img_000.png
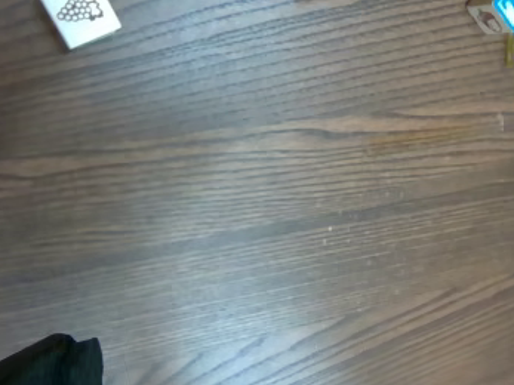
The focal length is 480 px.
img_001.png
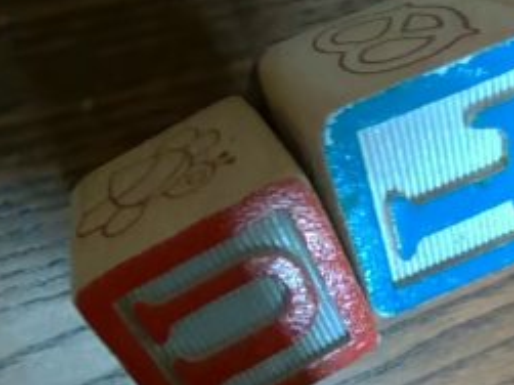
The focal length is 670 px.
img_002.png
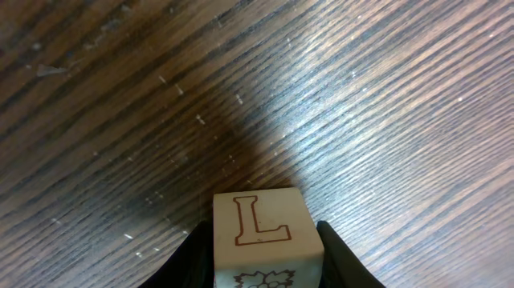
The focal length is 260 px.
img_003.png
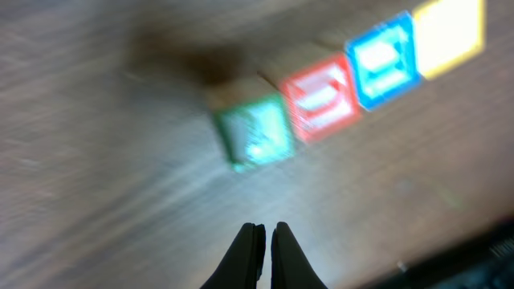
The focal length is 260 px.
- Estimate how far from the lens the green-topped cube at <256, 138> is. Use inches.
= 4.2
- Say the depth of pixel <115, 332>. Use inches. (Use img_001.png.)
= 3.0
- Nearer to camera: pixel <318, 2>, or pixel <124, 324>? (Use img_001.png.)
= pixel <124, 324>
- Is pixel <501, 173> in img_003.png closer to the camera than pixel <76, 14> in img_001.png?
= no
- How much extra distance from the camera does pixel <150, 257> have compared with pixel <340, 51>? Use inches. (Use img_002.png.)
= 1.1
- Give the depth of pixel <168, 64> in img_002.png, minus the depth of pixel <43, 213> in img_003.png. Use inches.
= -2.6
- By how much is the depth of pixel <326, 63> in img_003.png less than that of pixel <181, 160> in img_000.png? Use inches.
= 8.8
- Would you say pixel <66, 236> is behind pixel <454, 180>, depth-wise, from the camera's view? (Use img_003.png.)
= no
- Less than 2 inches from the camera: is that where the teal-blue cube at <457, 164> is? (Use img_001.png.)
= no
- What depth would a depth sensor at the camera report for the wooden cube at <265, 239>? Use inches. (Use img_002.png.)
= 3.1
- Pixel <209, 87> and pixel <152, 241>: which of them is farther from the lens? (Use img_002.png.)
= pixel <152, 241>
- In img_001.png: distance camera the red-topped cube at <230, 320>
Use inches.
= 3.1
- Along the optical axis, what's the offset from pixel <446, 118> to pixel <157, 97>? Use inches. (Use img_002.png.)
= -1.0
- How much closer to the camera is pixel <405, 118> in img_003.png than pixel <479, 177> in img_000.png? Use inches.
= 8.9
